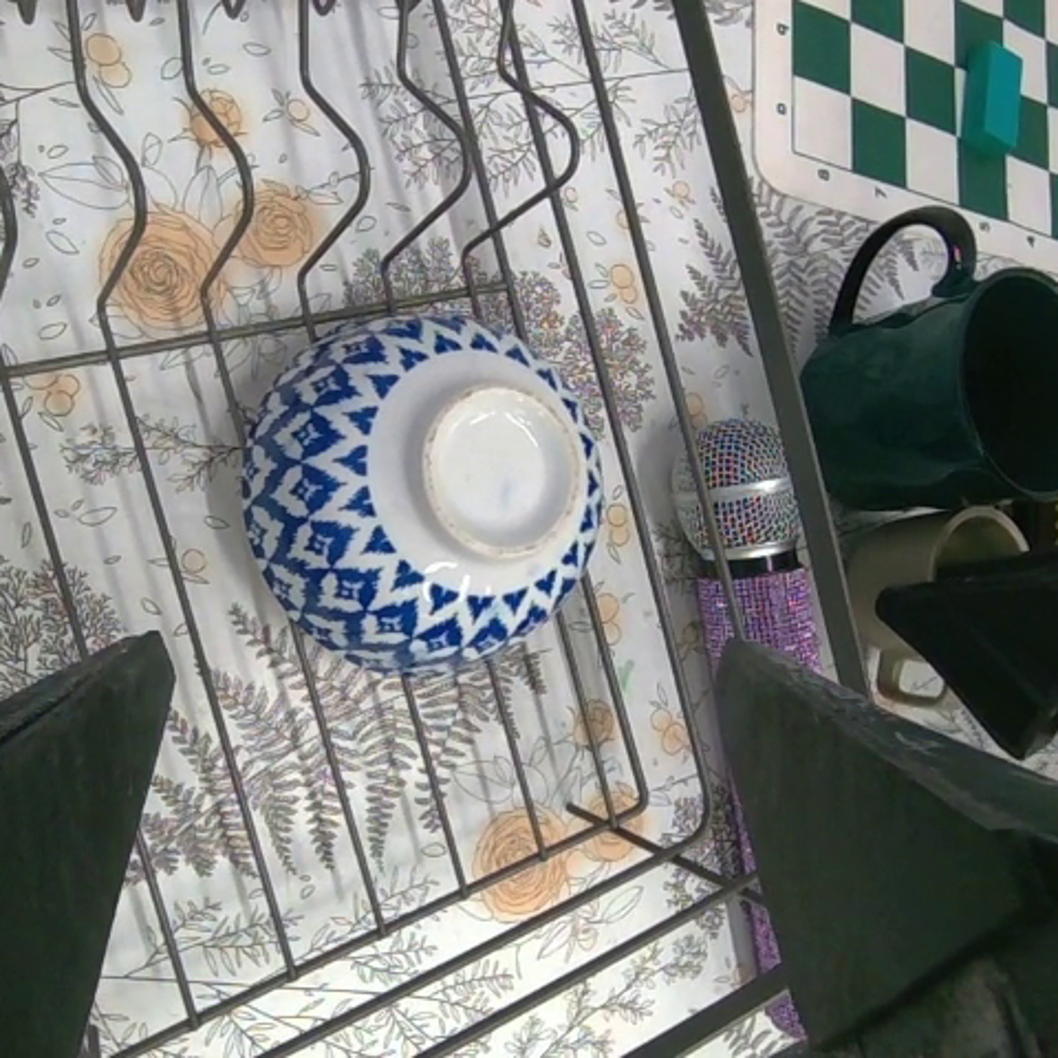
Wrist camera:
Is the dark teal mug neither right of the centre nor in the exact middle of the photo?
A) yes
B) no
B
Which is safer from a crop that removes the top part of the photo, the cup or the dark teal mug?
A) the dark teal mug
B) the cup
B
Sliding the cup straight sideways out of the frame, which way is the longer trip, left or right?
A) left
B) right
A
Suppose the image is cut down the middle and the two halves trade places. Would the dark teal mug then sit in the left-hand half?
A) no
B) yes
B
